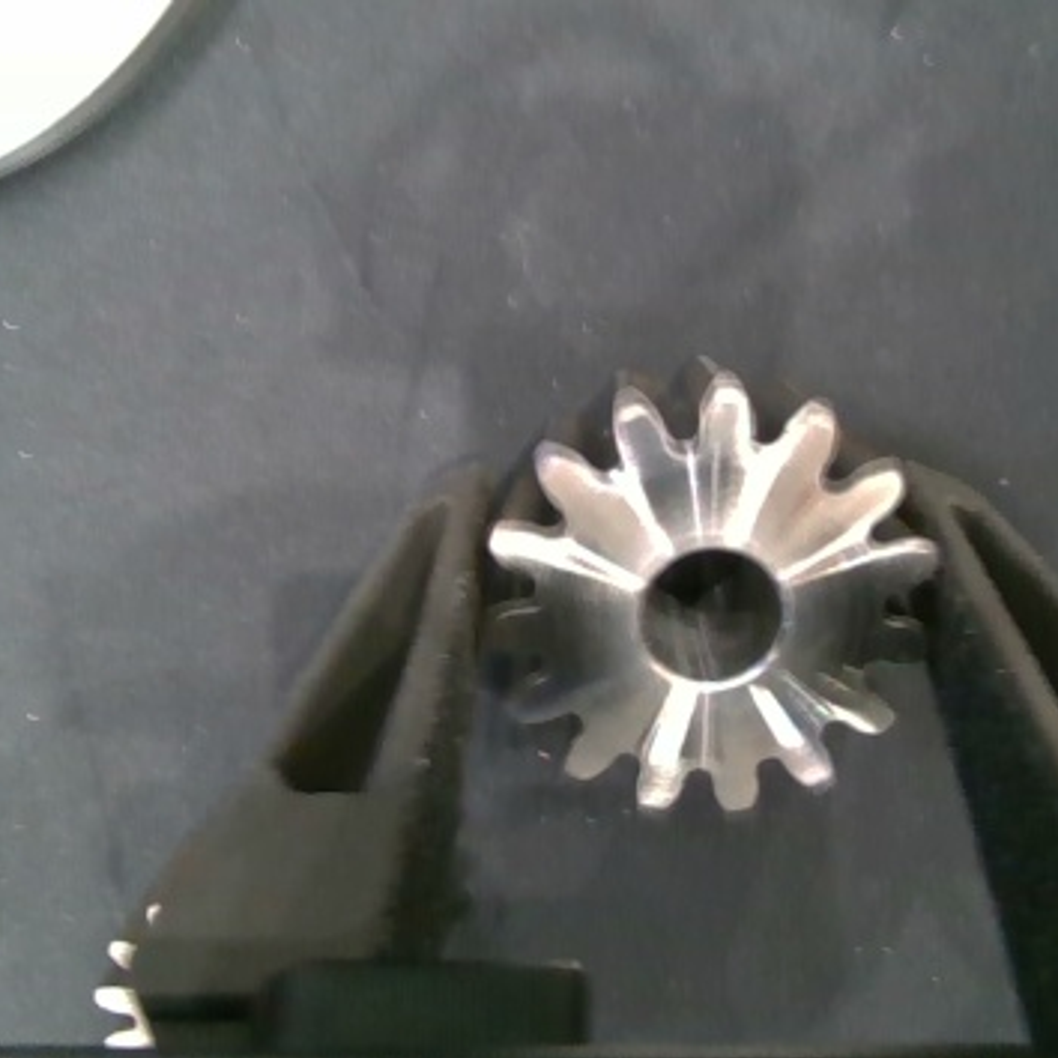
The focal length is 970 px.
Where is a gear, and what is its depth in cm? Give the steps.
Location: (703, 614)
Opposite edges: (641, 806), (752, 412)
Span in the image = sqrt((752 - 641)^2 + (806 - 412)^2) = 409 px
Actual span ≈ 4.6 cm
Distance from the camera = focal length * actual span / span in the image = 970 * 4.6 / 409 = 10.9 cm
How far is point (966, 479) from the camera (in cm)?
13.0
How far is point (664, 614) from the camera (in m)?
0.11
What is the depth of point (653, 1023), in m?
0.16
